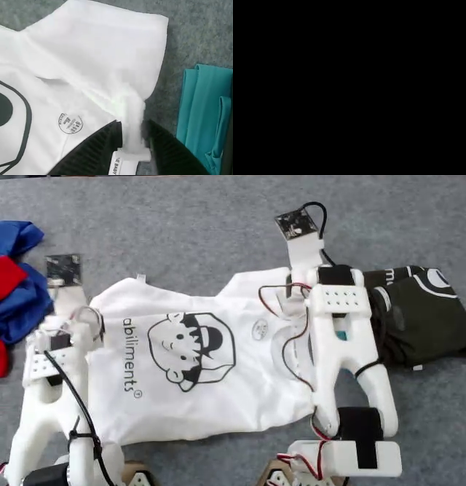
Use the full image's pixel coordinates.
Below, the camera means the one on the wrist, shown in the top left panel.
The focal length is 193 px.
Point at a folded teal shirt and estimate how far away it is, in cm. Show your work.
Position in the image: (204, 115)
Endpoints: (178, 115), (227, 125)
Apparent span = sqrt((227 - 178)**2 + (125 - 115)**2) = 50 px
Physical span ~ 4.6 cm
Depth = focal length * physical span / apparent span = 193 * 4.6 / 50 = 17.8 cm
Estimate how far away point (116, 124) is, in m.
0.125
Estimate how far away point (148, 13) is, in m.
0.180
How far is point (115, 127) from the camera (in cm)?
12.2
